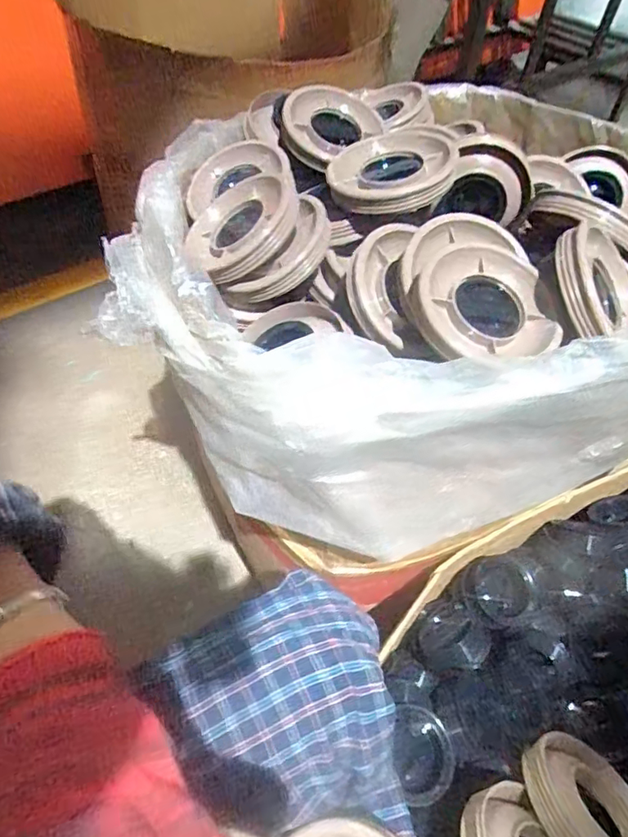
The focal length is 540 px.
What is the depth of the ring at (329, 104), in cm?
64.1
